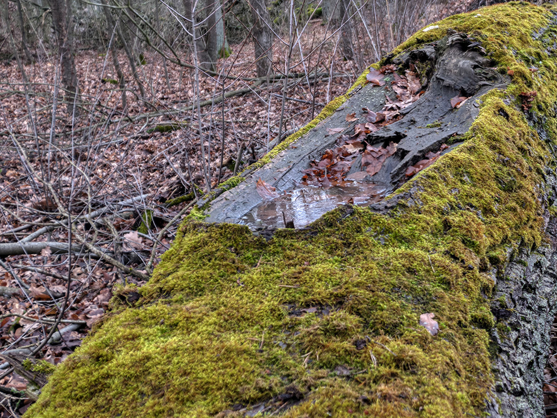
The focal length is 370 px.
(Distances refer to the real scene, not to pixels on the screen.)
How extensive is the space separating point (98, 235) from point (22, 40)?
33.8 feet

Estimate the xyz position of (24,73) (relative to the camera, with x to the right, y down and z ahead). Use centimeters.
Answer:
(-650, -346, 956)

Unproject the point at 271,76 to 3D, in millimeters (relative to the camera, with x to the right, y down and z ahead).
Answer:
(-162, -3014, 8463)

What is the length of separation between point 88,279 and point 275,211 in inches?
103

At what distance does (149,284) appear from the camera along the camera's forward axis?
1779 millimetres

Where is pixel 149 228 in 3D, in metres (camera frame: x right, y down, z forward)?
(-1.37, 0.21, 3.94)

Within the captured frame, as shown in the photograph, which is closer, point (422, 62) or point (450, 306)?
point (450, 306)

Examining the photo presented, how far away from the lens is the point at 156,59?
37.2ft

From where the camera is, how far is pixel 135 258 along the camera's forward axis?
4236 millimetres

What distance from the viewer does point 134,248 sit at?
4259mm

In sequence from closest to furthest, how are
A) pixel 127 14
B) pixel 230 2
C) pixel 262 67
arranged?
pixel 230 2
pixel 127 14
pixel 262 67

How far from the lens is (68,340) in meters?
3.11

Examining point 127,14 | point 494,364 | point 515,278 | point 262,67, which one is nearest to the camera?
point 494,364

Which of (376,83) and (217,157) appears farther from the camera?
(217,157)

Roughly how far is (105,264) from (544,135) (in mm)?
4429

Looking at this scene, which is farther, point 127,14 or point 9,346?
point 127,14

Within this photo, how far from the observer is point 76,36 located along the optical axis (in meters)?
15.0

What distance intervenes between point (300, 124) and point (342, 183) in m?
3.87

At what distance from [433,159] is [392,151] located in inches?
14.3

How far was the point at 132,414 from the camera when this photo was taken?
3.98 feet

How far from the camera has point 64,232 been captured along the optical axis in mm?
5060

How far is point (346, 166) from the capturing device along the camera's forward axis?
108 inches

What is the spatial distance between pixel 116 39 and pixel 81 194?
24.6ft
